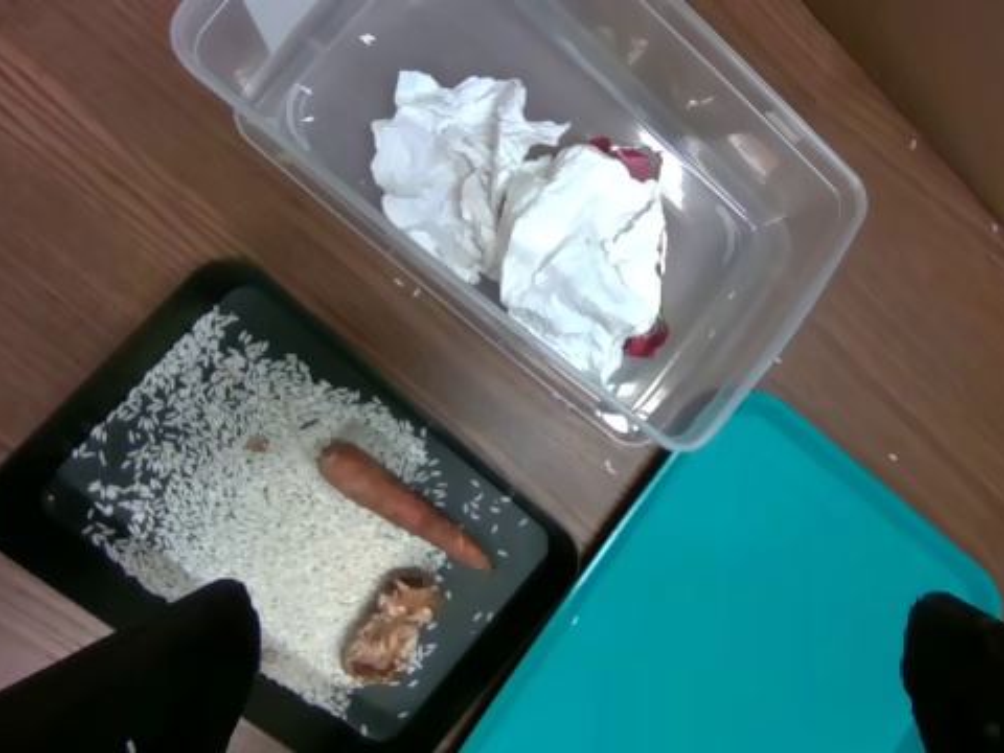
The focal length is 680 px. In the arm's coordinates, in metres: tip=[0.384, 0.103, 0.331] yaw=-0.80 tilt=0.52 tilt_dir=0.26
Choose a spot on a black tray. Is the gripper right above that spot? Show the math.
Black tray: pixel (30, 500)
Going straight down, the gripper lands at: (434, 429)
Error right in the image ≈ -0.213 m
Error up in the image ≈ -0.038 m
Image right, in the arm's axes = (cos(yaw), sin(yaw)) = (cos(-0.80), sin(-0.80)) = (0.697, -0.717)
Image up, in the arm's axes = (-sin(yaw), cos(yaw)) = (0.717, 0.697)
Move = error right · image right + error up · image up = -0.213 · (0.697, -0.717) + (-0.038) · (0.717, 0.697) = (-0.176, 0.126) m
New position = tip + move = (0.384, 0.103) + (-0.176, 0.126) = (0.208, 0.229) m
Distance to move = √((-0.176)² + 0.126²) = 0.216 m
Lined up (within 0.02 m)? 0.216 ≥ 0.02, so no
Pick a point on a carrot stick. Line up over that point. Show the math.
Carrot stick: pixel (356, 473)
Going straight down, the gripper lands at: (434, 429)
Error right in the image ≈ -0.044 m
Error up in the image ≈ -0.024 m
Image right, in the arm's axes = (cos(yaw), sin(yaw)) = (cos(-0.80), sin(-0.80)) = (0.697, -0.717)
Image up, in the arm's axes = (-sin(yaw), cos(yaw)) = (0.717, 0.697)
Move = error right · image right + error up · image up = -0.044 · (0.697, -0.717) + (-0.024) · (0.717, 0.697) = (-0.048, 0.015) m
New position = tip + move = (0.384, 0.103) + (-0.048, 0.015) = (0.336, 0.118) m
Distance to move = √((-0.048)² + 0.015²) = 0.050 m
Already lined up (within 0.02 m)? 0.050 ≥ 0.02, so no
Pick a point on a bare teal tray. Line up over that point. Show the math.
Bare teal tray: pixel (718, 647)
Going straight down, the gripper lands at: (434, 429)
Error right in the image ≈ 0.193 m
Error up in the image ≈ -0.153 m
Image right, in the arm's axes = (cos(yaw), sin(yaw)) = (cos(-0.80), sin(-0.80)) = (0.697, -0.717)
Image up, in the arm's axes = (-sin(yaw), cos(yaw)) = (0.717, 0.697)
Move = error right · image right + error up · image up = 0.193 · (0.697, -0.717) + (-0.153) · (0.717, 0.697) = (0.025, -0.245) m
New position = tip + move = (0.384, 0.103) + (0.025, -0.245) = (0.409, -0.142) m
Distance to move = √(0.025² + (-0.245)²) = 0.246 m
Already lined up (within 0.02 m)? 0.246 ≥ 0.02, so no
